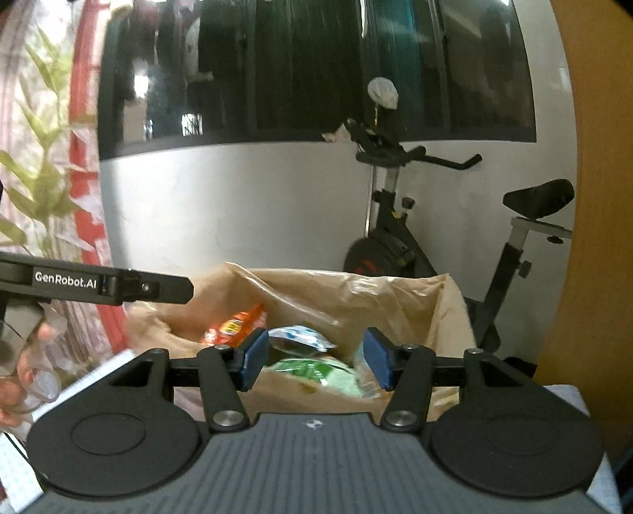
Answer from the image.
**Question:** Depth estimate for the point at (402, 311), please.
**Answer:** The z-distance from the camera to the point at (402, 311) is 32.2 centimetres.

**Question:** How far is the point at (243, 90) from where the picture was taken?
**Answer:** The point at (243, 90) has a depth from the camera of 124.4 centimetres.

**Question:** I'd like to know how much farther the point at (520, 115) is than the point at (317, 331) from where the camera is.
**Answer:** Relative to the camera, the point at (520, 115) is deeper than the point at (317, 331) by 46.1 centimetres.

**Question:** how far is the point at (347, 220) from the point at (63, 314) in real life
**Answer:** distance from the point at (63, 314) to the point at (347, 220) is roughly 133.3 centimetres

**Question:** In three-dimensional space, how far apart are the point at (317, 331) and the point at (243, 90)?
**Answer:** The segment joining the point at (317, 331) and the point at (243, 90) has a length of 132.6 centimetres.

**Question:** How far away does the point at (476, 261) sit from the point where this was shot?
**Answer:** The camera sees the point at (476, 261) at a depth of 111.7 centimetres.

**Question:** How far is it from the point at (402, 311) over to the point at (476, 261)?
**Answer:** The distance separating the point at (402, 311) and the point at (476, 261) is roughly 99.0 centimetres.

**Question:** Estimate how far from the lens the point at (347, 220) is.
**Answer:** The camera is separated from the point at (347, 220) by 153.6 centimetres.

